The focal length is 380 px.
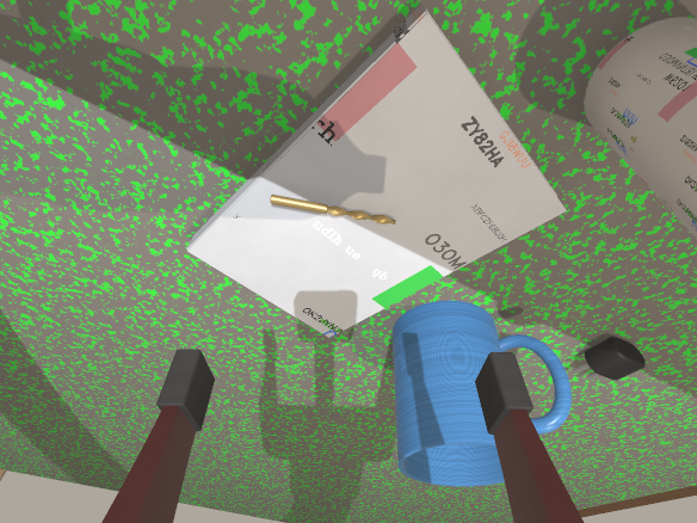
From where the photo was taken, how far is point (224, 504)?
807 millimetres

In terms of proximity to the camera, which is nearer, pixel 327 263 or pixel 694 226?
pixel 694 226

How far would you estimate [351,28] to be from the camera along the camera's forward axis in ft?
0.570

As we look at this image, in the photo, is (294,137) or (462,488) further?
(462,488)

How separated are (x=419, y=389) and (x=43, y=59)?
0.288m

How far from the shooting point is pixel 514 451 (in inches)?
4.24

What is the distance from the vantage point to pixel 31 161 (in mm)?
231

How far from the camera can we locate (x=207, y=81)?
193 mm

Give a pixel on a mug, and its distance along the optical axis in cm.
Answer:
(449,397), 24.9 cm

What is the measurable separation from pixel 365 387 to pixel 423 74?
328mm

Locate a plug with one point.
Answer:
(612,360)

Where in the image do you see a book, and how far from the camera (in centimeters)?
(393, 166), 20.4 centimeters

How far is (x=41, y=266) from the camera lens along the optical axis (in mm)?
298

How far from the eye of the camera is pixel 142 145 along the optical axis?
0.721ft

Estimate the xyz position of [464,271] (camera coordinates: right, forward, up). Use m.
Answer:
(0.086, 0.281, -0.007)

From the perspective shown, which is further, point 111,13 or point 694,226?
point 111,13

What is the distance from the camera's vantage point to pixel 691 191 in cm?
12.4

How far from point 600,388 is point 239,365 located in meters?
0.373

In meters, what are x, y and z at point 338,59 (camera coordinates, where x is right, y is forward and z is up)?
(-0.005, 0.183, 0.098)

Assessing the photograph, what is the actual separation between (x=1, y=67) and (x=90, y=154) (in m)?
0.054
